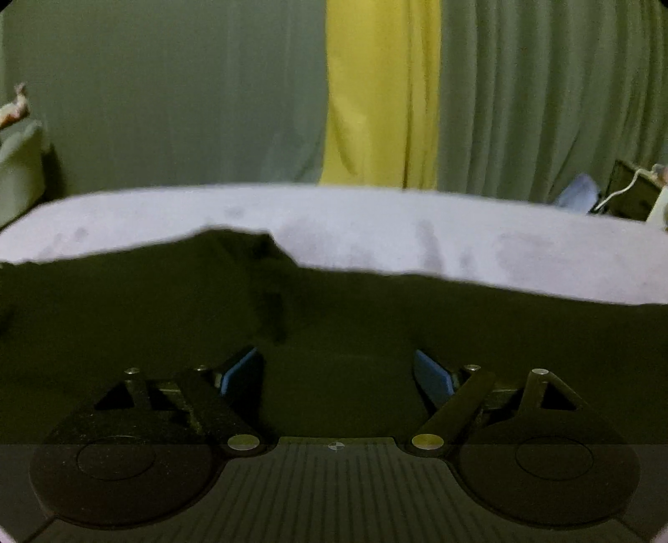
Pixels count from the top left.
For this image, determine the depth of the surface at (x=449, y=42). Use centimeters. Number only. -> 75.5
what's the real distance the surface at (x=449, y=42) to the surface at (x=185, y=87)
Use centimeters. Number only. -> 87.6
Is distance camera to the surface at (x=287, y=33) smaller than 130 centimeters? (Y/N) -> Y.
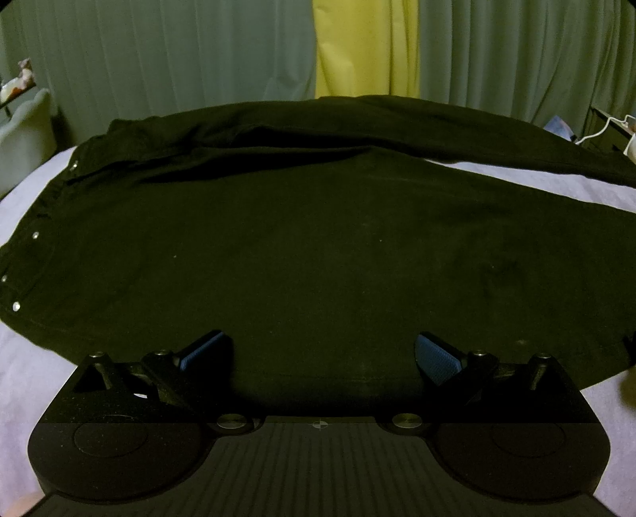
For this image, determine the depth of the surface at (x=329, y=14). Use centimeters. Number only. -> 70.7
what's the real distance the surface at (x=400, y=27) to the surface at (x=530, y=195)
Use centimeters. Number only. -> 90.7
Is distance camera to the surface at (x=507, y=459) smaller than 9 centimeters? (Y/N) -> Y.
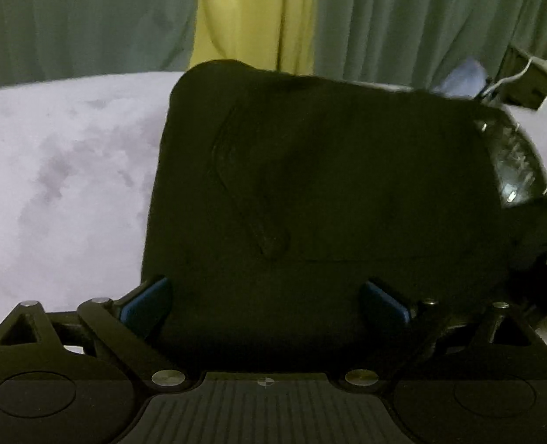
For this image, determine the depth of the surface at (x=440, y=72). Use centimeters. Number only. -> 116.1
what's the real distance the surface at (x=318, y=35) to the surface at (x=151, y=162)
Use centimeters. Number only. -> 93.6
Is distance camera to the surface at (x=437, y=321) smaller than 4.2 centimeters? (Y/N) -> N.
